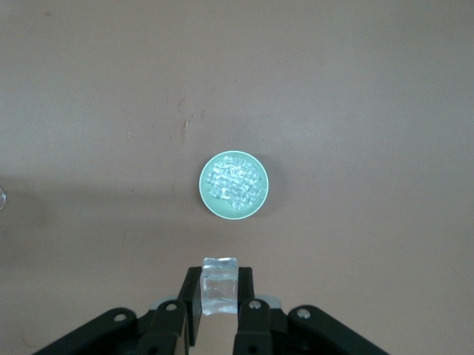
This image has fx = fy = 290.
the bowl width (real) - 139mm.
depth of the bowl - 587mm.
